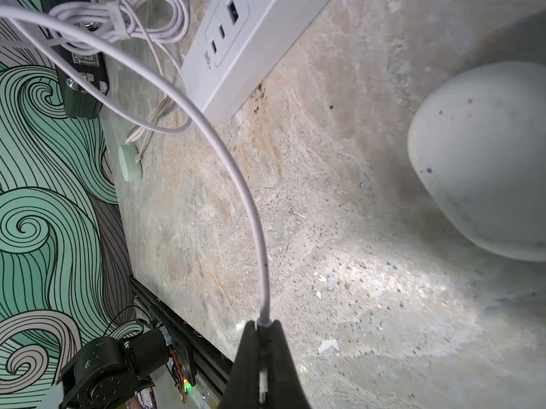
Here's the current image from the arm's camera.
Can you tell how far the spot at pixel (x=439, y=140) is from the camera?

Depth: 3.3 inches.

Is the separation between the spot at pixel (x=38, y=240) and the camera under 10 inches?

no

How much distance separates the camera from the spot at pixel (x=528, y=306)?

I'd say 3.7 inches.

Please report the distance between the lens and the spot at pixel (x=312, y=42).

It's roughly 5.3 inches from the lens.

